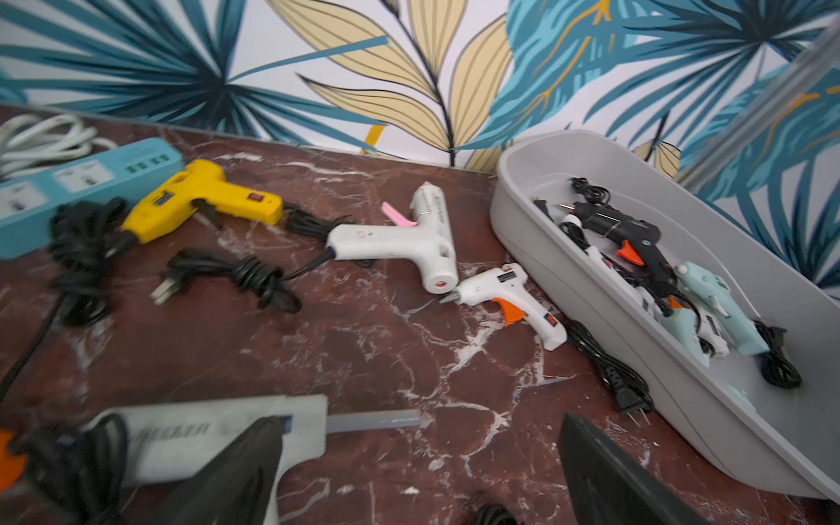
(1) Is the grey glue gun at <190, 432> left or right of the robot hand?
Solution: Left, as far as I can tell.
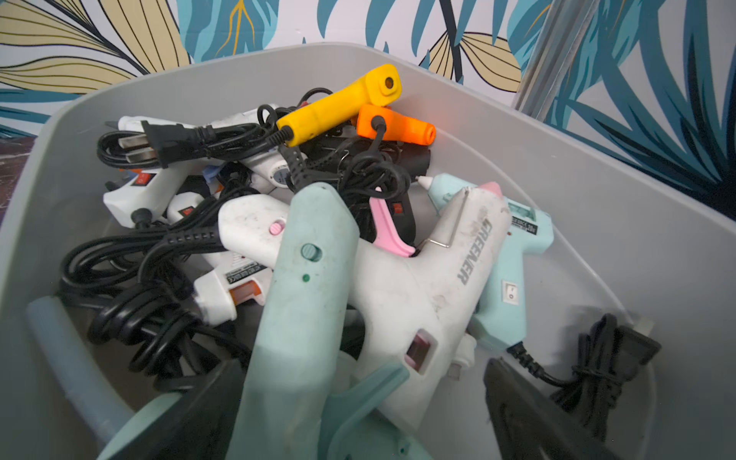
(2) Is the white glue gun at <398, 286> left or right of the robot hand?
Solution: Right, as far as I can tell.
